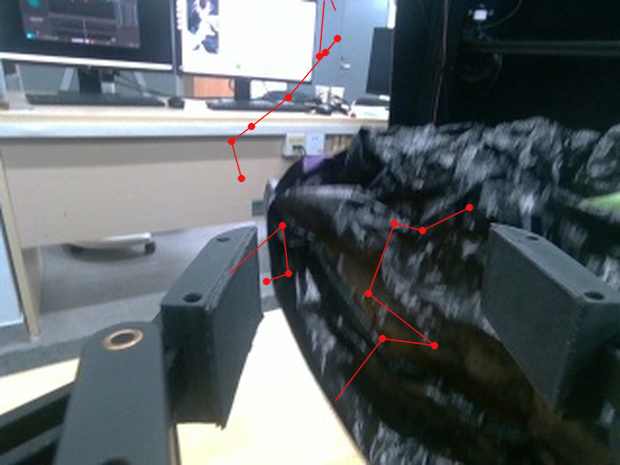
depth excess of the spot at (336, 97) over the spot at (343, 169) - 182.6 cm
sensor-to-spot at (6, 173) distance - 124.8 cm
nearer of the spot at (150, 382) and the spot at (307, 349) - the spot at (150, 382)
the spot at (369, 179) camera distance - 19.3 cm
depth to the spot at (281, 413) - 43.3 cm
